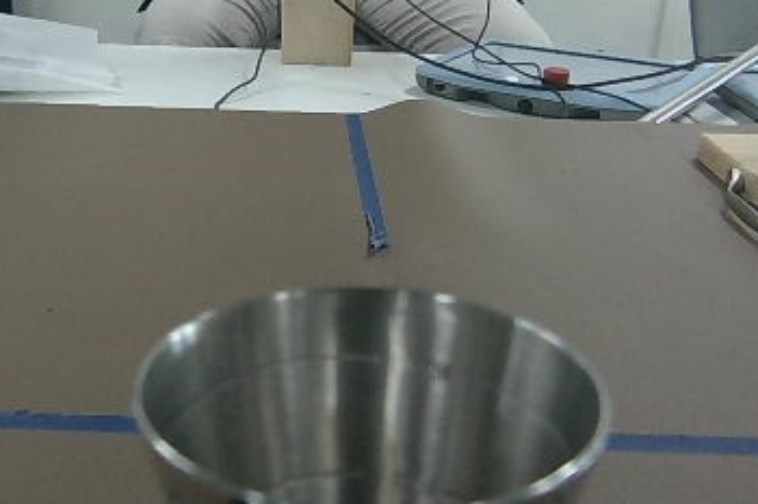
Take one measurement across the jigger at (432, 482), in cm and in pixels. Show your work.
True size ≈ 8.2 cm
Opposite edges: (163, 482), (579, 482)
Apparent size = 579 − 163 = 416 px
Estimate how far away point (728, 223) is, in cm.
53.3
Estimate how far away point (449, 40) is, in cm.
152.1
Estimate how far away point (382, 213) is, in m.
0.538
